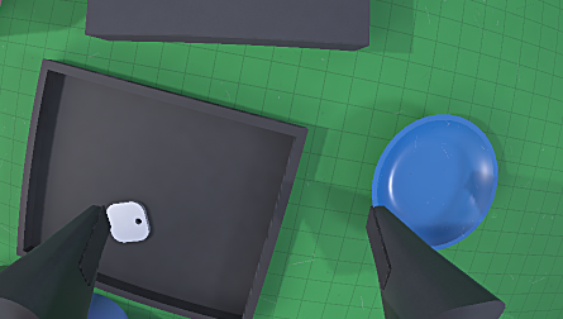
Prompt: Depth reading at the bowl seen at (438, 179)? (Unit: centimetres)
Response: roughly 22.6 centimetres

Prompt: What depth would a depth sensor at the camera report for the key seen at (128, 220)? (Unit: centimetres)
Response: roughly 22.2 centimetres

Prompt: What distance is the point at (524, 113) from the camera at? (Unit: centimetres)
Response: roughly 22.5 centimetres

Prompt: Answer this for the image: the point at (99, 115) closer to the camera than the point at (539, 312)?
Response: yes

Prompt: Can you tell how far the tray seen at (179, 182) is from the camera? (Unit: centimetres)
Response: roughly 22.2 centimetres

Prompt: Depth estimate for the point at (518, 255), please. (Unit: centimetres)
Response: roughly 24.4 centimetres

